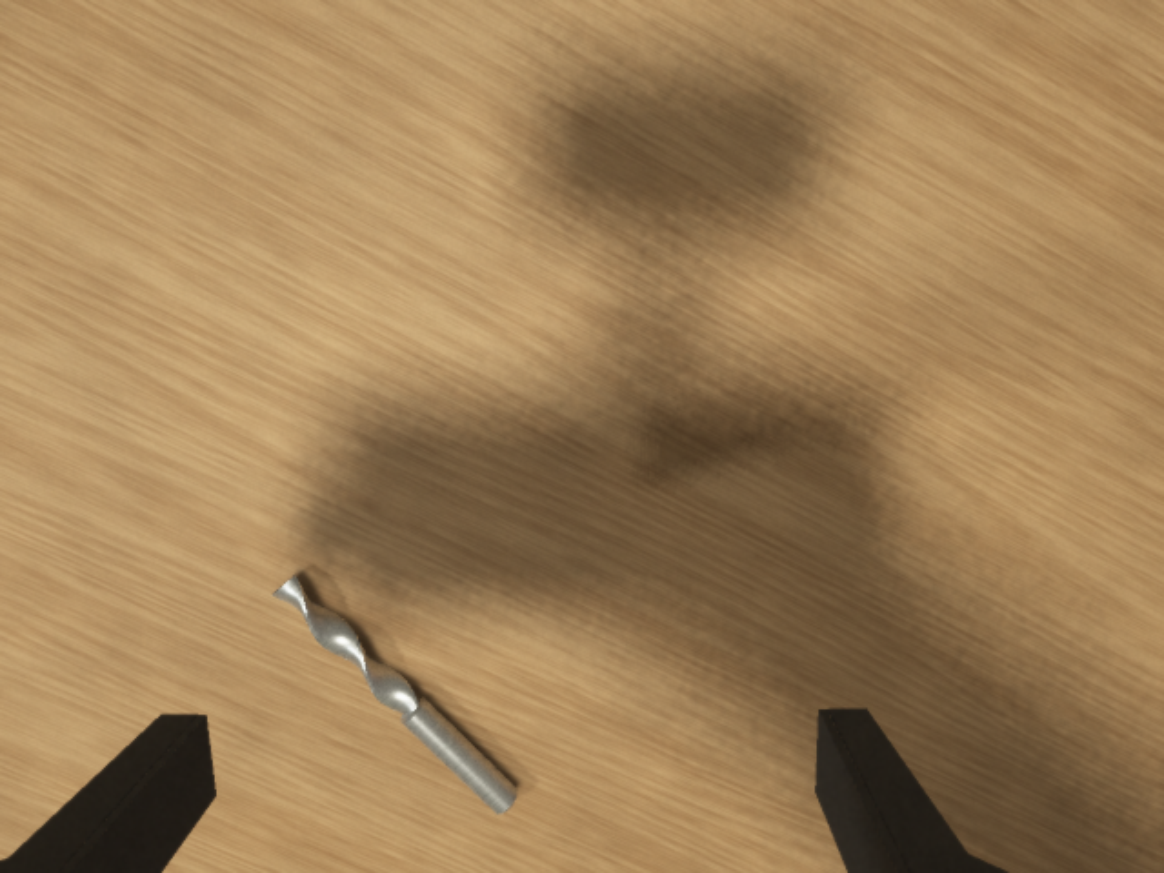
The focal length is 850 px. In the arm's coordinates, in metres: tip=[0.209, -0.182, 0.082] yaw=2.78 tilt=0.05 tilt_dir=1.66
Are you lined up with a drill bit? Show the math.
Drill bit: pixel (404, 702)
Spot straight below the gripper: (539, 541)
Offset right in the picture: about -0.041 m
Offset up in the picture: about -0.048 m
Picture right, in the arm's axes = (cos(yaw), sin(yaw)) = (cos(2.78), sin(2.78)) = (-0.935, 0.354)
Picture up, in the arm's axes = (-sin(yaw), cos(yaw)) = (-0.354, -0.935)
Move = offset right * picture right + offset up * picture up = -0.041 * (-0.935, 0.354) + (-0.048) * (-0.354, -0.935) = (0.055, 0.030) m
New position = tip + move = (0.209, -0.182) + (0.055, 0.030) = (0.264, -0.152) m
Length of the move = sqrt(0.055^2 + 0.030^2) = 0.063 m
Lined up (within 0.02 m)? 0.063 >= 0.02, so no
